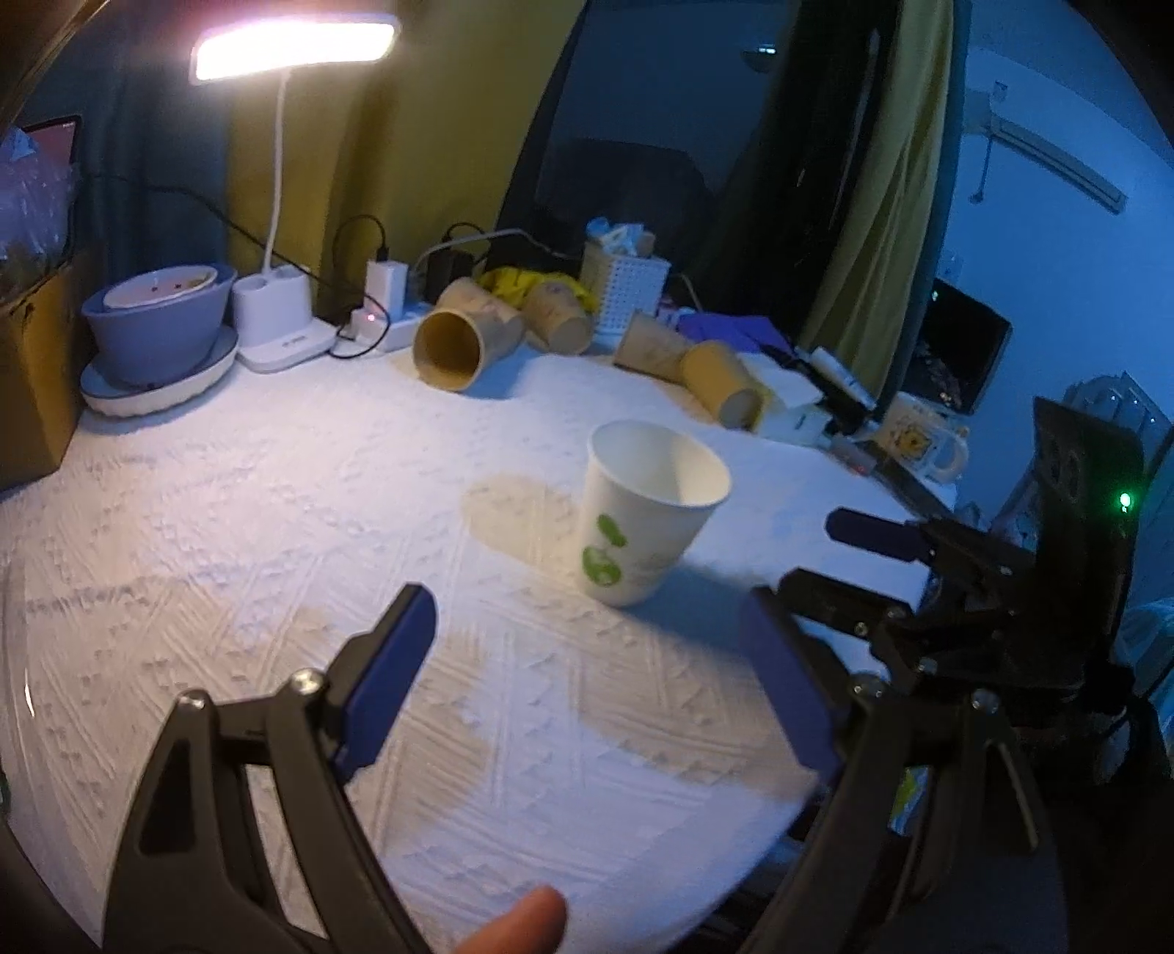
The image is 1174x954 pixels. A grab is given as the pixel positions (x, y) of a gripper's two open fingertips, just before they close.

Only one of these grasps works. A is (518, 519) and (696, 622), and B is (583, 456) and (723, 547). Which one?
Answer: B

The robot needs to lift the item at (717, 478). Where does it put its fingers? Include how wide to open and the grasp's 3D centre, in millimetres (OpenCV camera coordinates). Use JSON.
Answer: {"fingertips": [[562, 469], [723, 539]], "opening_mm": 90, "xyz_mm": [30, 15, 226]}

